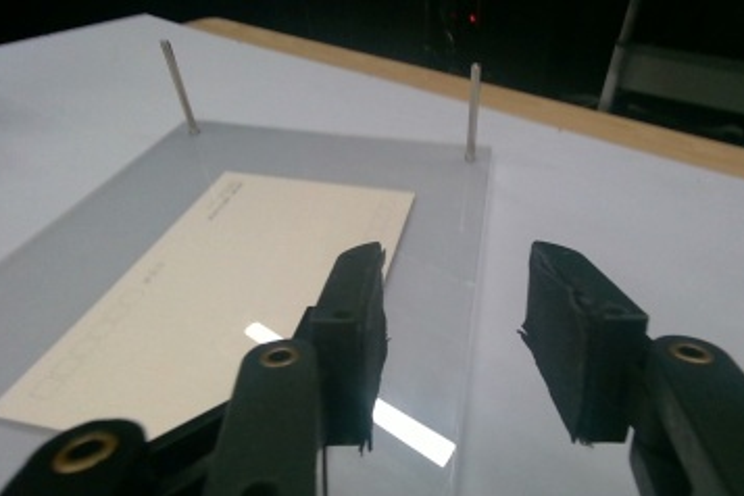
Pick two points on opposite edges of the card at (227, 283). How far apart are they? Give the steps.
Actual size ≈ 19.2 cm
Edges: (55, 428), (344, 186)
Apparent size = √((344 - 55)² + (428 - 186)²) = 377 px
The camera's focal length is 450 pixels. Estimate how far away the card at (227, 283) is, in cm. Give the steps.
Distance from the camera = focal length × actual size / apparent size = 450 × 19.2 / 377 = 22.9 cm
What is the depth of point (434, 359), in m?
0.20
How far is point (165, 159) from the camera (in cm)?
32.7
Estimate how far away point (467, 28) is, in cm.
192.1
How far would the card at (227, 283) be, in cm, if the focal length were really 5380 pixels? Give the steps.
Distance from the camera = focal length × actual size / apparent size = 5380 × 19.2 / 377 = 274.0 cm
